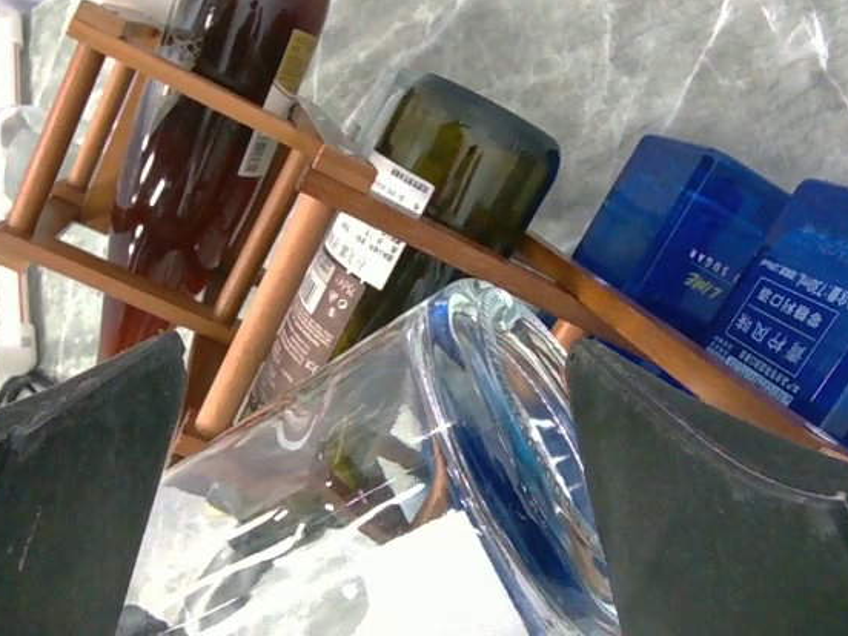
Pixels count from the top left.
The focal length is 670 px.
A gripper sweeps horizontally across the image from the right edge to the left edge. Which does it pass first, the dark red bottle seen at 195,172 or the green bottle seen at 457,160?
the green bottle
To grab the dark red bottle seen at 195,172, should the gripper move toward the right or left side of the image?
left
